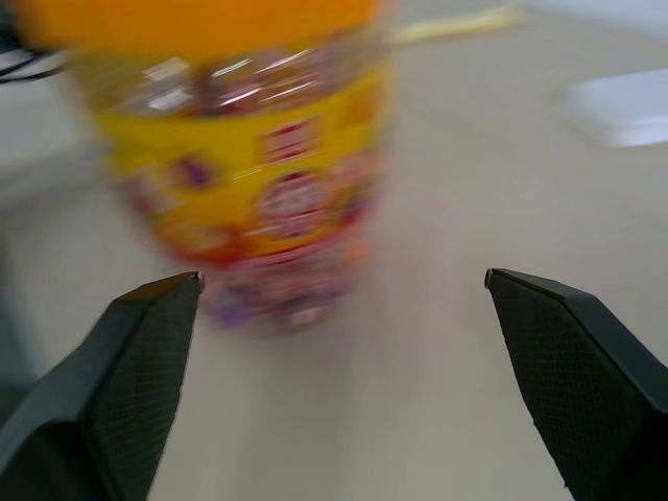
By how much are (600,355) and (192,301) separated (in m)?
0.082

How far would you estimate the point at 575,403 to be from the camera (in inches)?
2.70

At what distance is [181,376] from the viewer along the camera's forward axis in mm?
88

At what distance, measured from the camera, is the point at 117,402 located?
6.0cm

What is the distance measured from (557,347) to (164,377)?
72mm

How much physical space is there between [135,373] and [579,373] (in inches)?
2.86

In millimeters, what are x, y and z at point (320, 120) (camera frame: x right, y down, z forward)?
(-2, -41, 132)

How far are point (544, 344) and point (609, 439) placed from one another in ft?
0.064

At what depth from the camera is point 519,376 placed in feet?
0.288

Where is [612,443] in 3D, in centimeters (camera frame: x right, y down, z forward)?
(4.3, 2.9, 6.1)

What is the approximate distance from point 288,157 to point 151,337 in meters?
0.081

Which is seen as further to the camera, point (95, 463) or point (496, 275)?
point (496, 275)

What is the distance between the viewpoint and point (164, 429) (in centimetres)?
7.7

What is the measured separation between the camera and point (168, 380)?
78mm

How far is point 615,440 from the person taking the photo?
6.1 cm

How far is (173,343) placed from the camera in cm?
8.3

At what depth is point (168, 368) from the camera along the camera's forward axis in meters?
0.079

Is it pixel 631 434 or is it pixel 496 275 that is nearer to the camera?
pixel 631 434

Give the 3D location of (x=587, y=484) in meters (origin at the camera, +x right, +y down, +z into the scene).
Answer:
(0.042, 0.038, 0.066)
